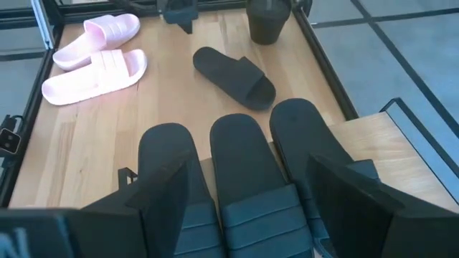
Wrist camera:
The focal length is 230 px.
Input: Aligning with the black slide @ (x=263, y=219). Lateral correction? Vertical correction?
Output: It needs 0.8 inches right and 3.7 inches down.
Input: How much reach is still needed along the approach axis to get level with the black slide @ (x=263, y=219)?
Output: About 2.8 inches, forward only.
